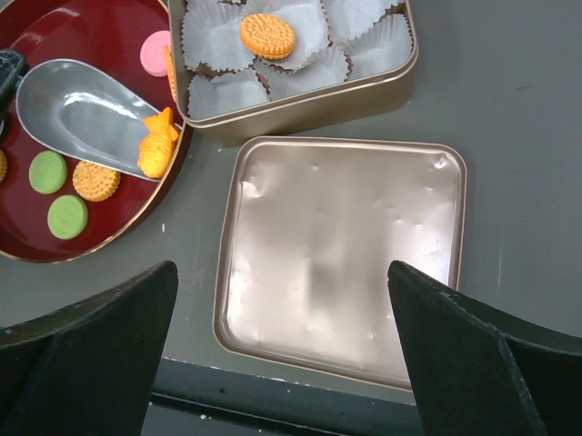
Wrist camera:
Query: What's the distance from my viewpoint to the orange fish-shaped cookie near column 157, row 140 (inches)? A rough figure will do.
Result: 13
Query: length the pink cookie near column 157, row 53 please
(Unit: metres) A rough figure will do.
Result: 0.05
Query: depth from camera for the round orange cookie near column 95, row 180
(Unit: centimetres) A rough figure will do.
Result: 34
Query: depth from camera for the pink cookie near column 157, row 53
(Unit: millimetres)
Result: 347
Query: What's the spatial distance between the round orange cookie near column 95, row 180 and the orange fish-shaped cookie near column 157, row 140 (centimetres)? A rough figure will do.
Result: 8
